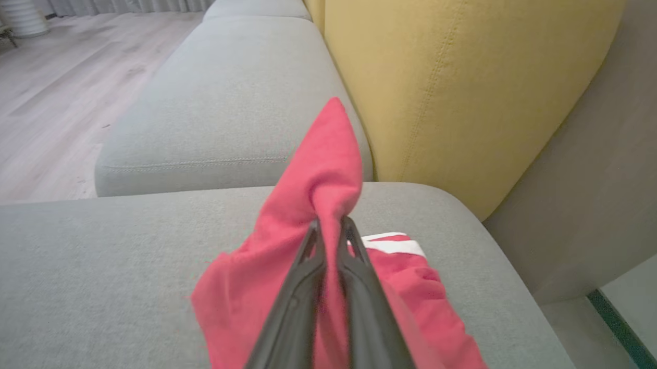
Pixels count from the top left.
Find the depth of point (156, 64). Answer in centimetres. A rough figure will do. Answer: 171 centimetres.
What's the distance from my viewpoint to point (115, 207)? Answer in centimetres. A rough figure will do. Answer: The camera is 34 centimetres from point (115, 207).
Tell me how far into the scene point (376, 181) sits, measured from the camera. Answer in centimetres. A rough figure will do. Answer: I'd say 58 centimetres.
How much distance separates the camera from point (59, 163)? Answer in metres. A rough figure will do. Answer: Maybe 0.96 metres.
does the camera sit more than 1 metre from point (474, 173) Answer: Nope
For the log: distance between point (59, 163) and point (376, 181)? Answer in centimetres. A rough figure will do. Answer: Approximately 121 centimetres.
